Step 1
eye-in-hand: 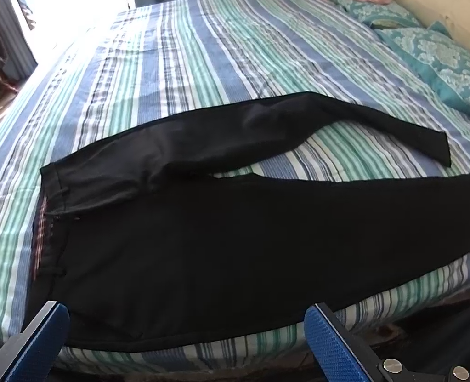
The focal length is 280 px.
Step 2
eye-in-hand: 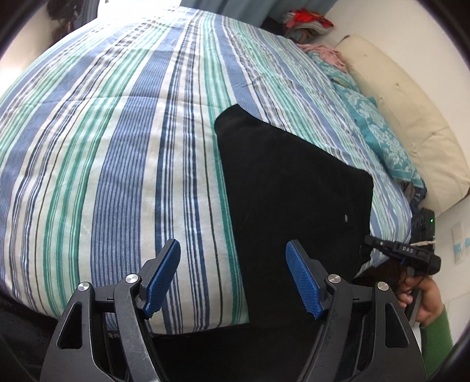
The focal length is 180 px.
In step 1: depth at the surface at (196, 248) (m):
0.353
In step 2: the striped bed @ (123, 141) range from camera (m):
0.195
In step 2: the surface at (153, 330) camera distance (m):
0.130
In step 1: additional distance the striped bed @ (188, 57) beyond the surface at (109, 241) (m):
0.442
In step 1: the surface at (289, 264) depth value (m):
0.341
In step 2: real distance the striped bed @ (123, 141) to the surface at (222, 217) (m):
0.159
